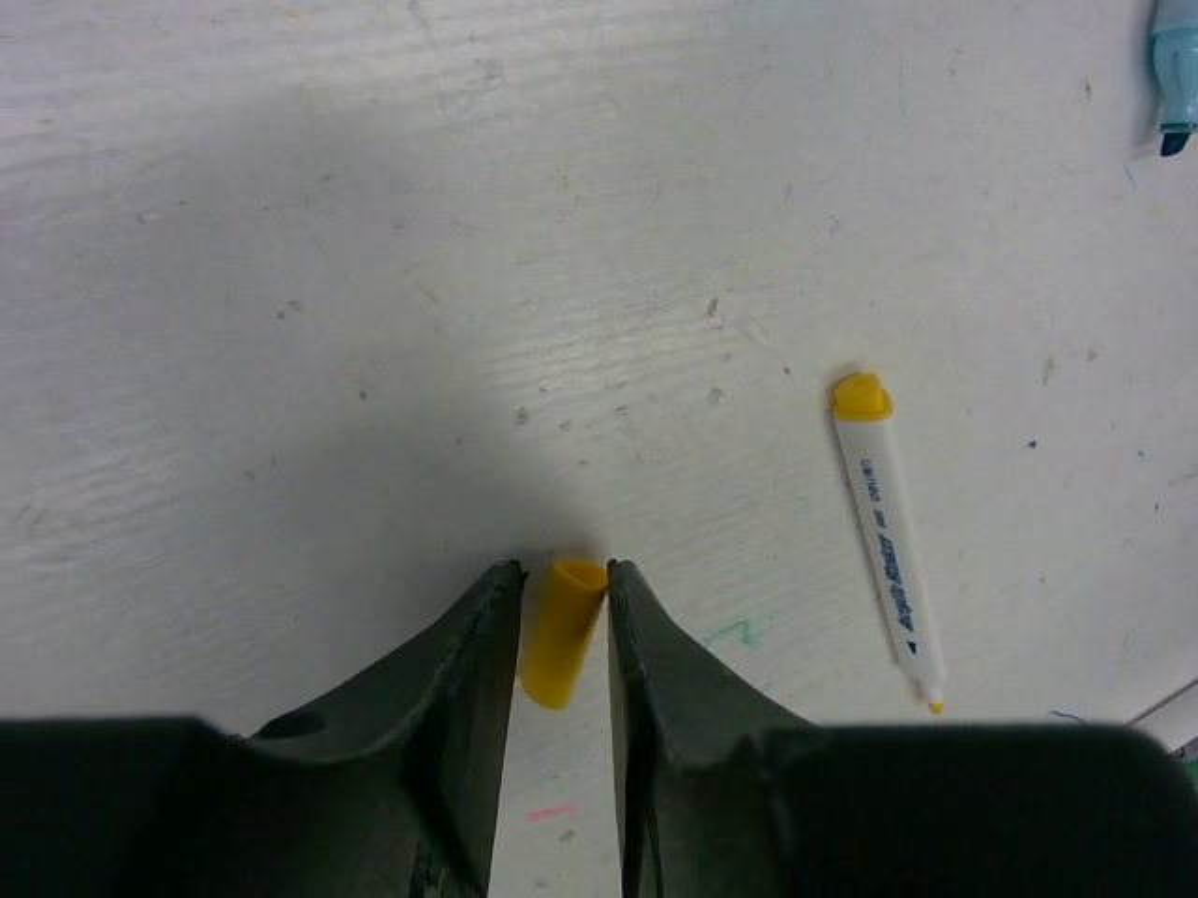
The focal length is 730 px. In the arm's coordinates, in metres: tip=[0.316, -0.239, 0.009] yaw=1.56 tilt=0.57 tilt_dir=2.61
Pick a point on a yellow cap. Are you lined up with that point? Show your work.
Yellow cap: at (575, 588)
Spot straight below the gripper: (570, 574)
Gap right in the picture: about 0.000 m
Gap up in the picture: about -0.002 m
Picture right, in the arm's axes = (cos(yaw), sin(yaw)) = (cos(1.56), sin(1.56)) = (0.011, 1.000)
Picture up, in the arm's axes = (-sin(yaw), cos(yaw)) = (-1.000, 0.011)
Move = gap right * picture right + gap up * picture up = 0.000 * (0.011, 1.000) + (-0.002) * (-1.000, 0.011) = (0.002, 0.000) m
Goal = tip + move = (0.316, -0.239) + (0.002, 0.000) = (0.318, -0.239) m
Distance to move = sqrt(0.002^2 + 0.000^2) = 0.002 m
Lined up (within 0.02 m)? 0.002 < 0.02, so yes
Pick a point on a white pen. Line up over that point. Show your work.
White pen: at (863, 410)
Spot straight below the gripper: (570, 574)
Gap right in the picture: about 0.067 m
Gap up in the picture: about 0.029 m
Picture right, in the arm's axes = (cos(yaw), sin(yaw)) = (cos(1.56), sin(1.56)) = (0.011, 1.000)
Picture up, in the arm's axes = (-sin(yaw), cos(yaw)) = (-1.000, 0.011)
Move = gap right * picture right + gap up * picture up = 0.067 * (0.011, 1.000) + 0.029 * (-1.000, 0.011) = (-0.028, 0.067) m
Goal = tip + move = (0.316, -0.239) + (-0.028, 0.067) = (0.288, -0.172) m
Distance to move = sqrt((-0.028)^2 + 0.067^2) = 0.073 m
Lined up to begin with (within 0.02 m)? 0.073 >= 0.02, so no
